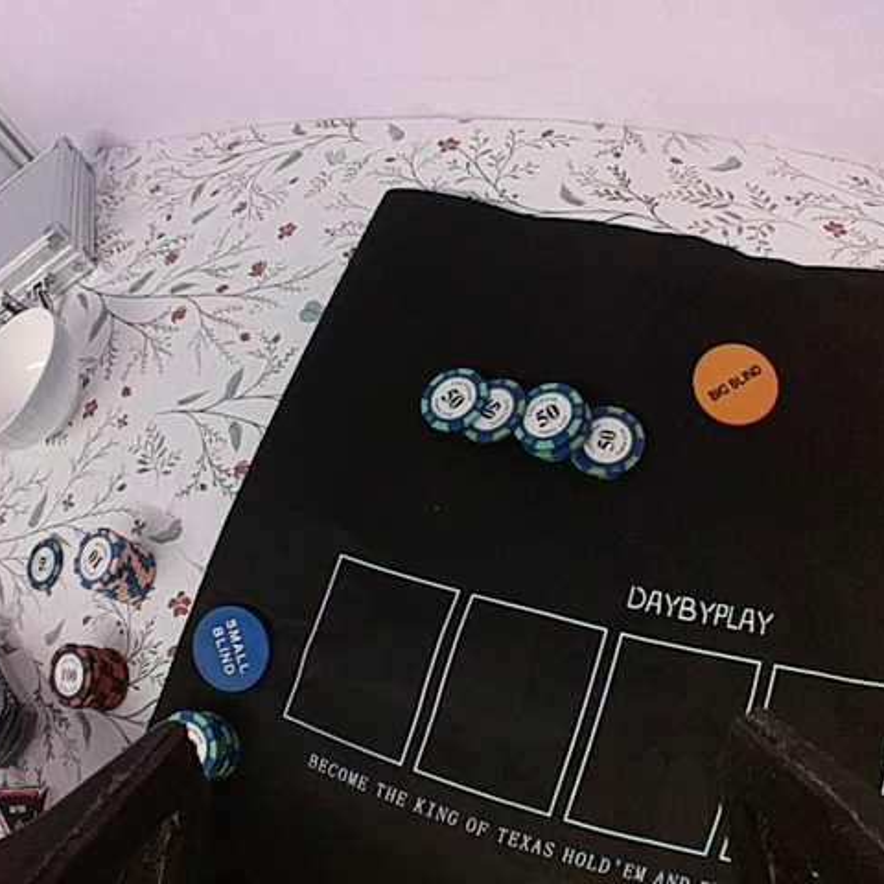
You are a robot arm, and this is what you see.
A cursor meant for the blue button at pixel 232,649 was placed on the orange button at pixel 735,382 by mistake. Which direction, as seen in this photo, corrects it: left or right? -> left
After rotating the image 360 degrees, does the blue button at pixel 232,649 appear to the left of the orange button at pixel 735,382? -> yes
